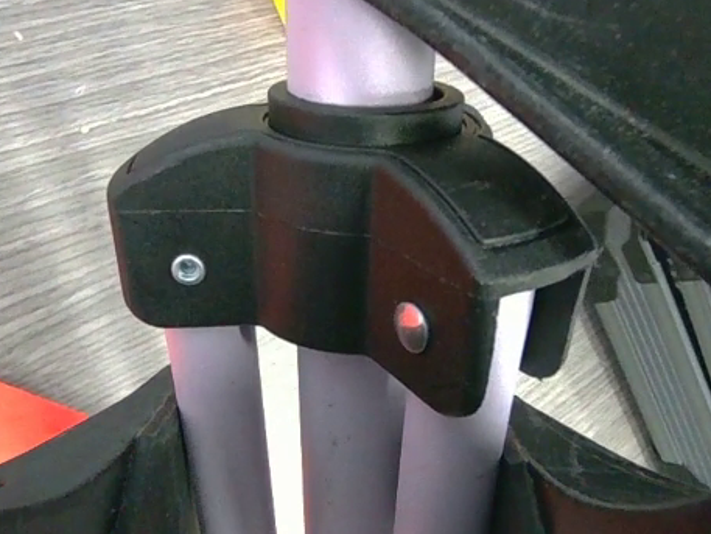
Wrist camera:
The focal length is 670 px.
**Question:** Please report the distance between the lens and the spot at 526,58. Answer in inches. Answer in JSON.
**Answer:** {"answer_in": 2.5}

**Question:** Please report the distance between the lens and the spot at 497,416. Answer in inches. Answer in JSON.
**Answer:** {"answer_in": 3.4}

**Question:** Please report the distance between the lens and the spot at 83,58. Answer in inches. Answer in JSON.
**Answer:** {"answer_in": 9.2}

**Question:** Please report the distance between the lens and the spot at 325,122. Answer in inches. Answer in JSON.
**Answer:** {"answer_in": 3.1}

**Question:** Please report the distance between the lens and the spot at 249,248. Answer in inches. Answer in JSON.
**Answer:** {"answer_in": 3.4}

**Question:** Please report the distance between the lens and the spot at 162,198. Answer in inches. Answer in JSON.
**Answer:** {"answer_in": 3.3}

